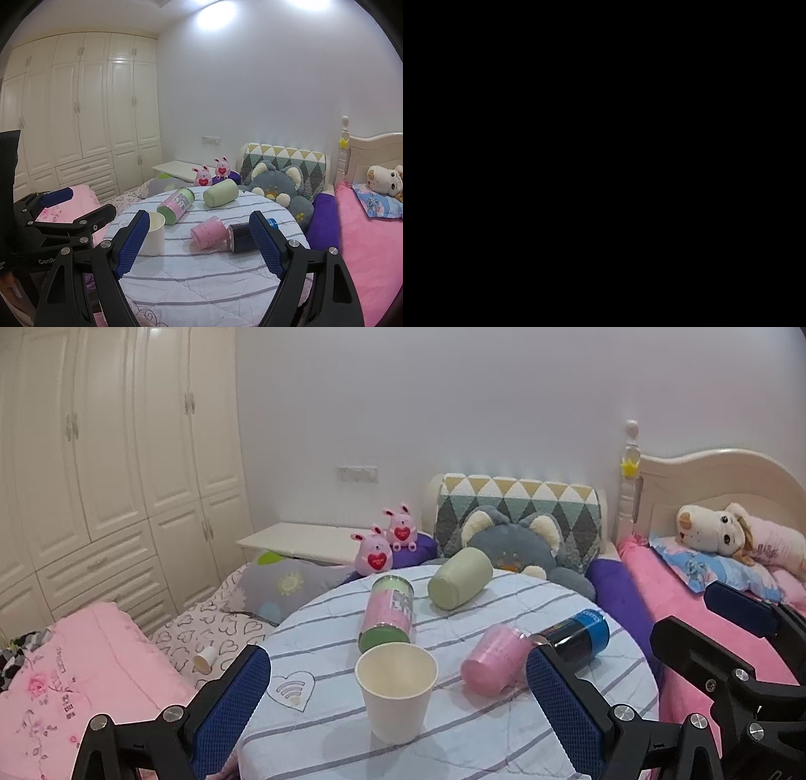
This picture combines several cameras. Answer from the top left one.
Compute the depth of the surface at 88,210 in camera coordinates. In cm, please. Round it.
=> Its depth is about 82 centimetres.
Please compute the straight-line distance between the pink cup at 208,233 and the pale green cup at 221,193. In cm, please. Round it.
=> Roughly 20 centimetres.
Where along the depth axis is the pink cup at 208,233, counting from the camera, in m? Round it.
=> About 0.32 metres.
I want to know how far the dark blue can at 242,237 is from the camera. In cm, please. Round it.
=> 29 centimetres from the camera.
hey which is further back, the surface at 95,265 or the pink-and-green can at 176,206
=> The farther one is the pink-and-green can at 176,206.
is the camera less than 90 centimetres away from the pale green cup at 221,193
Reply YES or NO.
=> YES
